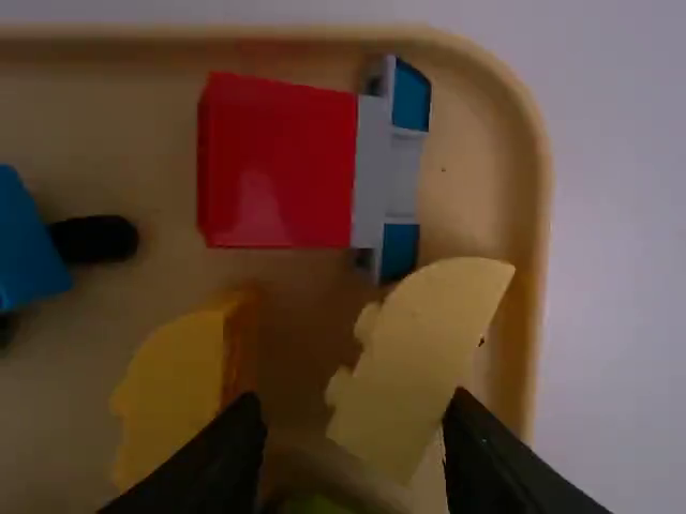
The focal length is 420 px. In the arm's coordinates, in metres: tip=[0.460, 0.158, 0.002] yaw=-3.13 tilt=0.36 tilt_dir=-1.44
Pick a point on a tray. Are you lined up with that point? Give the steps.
Tray: at (99, 101)
Where the gripper would land: (354, 412)
Offset right in the picture ≈ -0.064 m
Offset up in the picture ≈ 0.073 m
Picture right, in the arm's axes = (cos(yaw), sin(yaw)) = (cos(-3.13), sin(-3.13)) = (-1.000, -0.012)
Picture up, in the arm's axes = (-sin(yaw), cos(yaw)) = (0.012, -1.000)
Move = offset right × picture right + offset up × picture up = -0.064 × (-1.000, -0.012) + 0.073 × (0.012, -1.000) = (0.065, -0.072) m
New position = tip + move = (0.460, 0.158) + (0.065, -0.072) = (0.525, 0.086) m
Distance to move = √(0.065² + (-0.072)²) = 0.097 m
Lined up (within 0.02 m)? 0.097 ≥ 0.02, so no
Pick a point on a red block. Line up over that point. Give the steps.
Red block: at (274, 139)
Where the gripper would land: (354, 412)
Offset right in the picture ≈ -0.014 m
Offset up in the picture ≈ 0.059 m
Picture right, in the arm's axes = (cos(yaw), sin(yaw)) = (cos(-3.13), sin(-3.13)) = (-1.000, -0.012)
Picture up, in the arm's axes = (-sin(yaw), cos(yaw)) = (0.012, -1.000)
Move = offset right × picture right + offset up × picture up = -0.014 × (-1.000, -0.012) + 0.059 × (0.012, -1.000) = (0.015, -0.059) m
New position = tip + move = (0.460, 0.158) + (0.015, -0.059) = (0.475, 0.099) m
Distance to move = √(0.015² + (-0.059)²) = 0.061 m
Lined up to begin with (within 0.02 m)? 0.061 ≥ 0.02, so no
